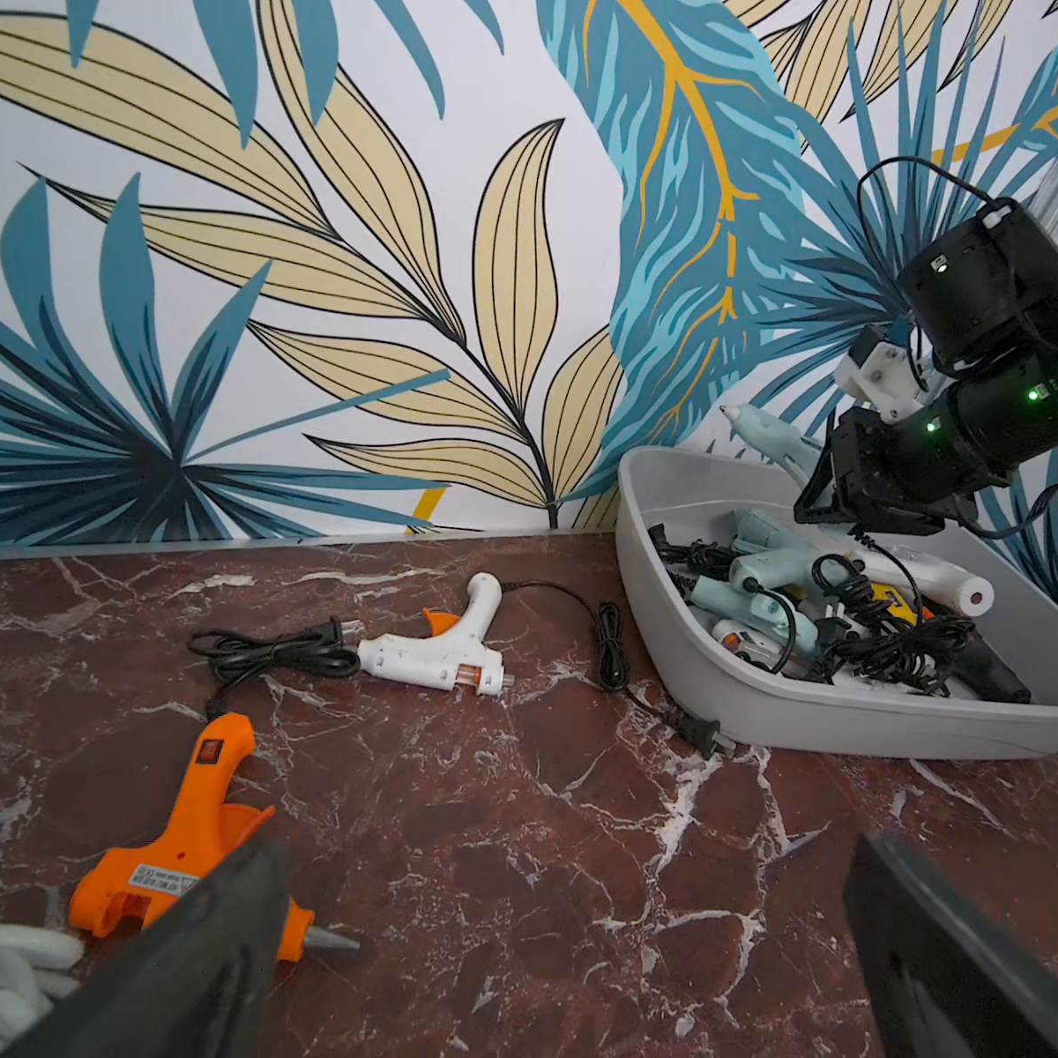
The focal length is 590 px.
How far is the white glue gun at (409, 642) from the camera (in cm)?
42.1
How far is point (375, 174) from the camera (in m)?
0.42
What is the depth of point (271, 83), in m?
0.37
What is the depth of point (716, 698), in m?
0.44
